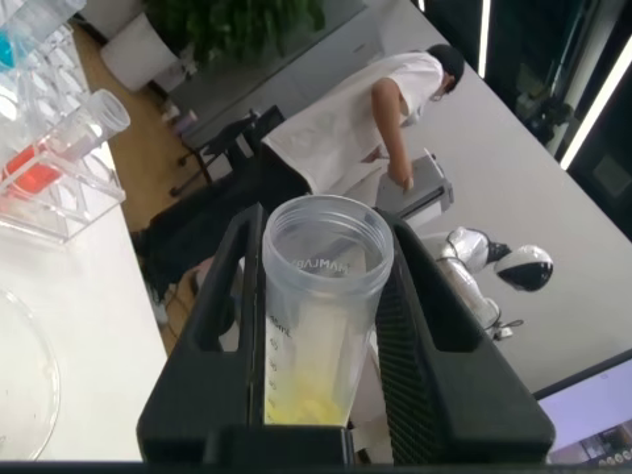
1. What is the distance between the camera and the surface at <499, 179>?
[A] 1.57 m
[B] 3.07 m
B
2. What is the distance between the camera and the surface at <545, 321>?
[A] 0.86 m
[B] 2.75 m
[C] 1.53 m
B
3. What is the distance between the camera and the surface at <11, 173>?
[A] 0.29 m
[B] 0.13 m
A
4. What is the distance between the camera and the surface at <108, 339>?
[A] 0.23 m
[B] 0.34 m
B
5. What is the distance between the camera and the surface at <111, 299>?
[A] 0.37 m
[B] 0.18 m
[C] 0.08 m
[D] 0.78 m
A
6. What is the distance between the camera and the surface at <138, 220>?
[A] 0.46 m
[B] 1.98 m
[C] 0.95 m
B
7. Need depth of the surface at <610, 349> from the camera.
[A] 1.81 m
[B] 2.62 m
B
